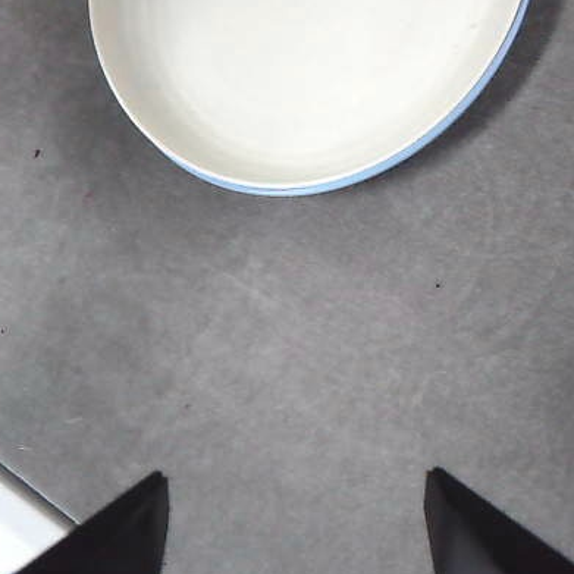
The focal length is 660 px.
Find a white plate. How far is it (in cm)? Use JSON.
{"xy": [270, 87], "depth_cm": 31.7}
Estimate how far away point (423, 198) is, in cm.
29.7
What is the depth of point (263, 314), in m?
0.317
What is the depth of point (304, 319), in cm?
31.0
